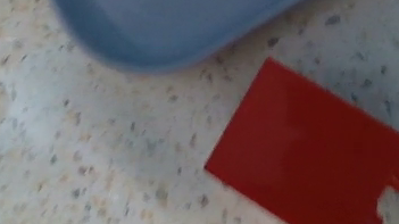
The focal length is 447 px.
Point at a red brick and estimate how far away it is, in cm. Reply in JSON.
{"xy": [309, 156], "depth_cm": 10.1}
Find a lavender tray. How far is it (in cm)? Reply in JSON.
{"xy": [156, 13], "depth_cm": 14.0}
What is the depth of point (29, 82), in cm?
15.4
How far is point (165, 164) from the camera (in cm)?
14.3
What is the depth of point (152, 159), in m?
0.14
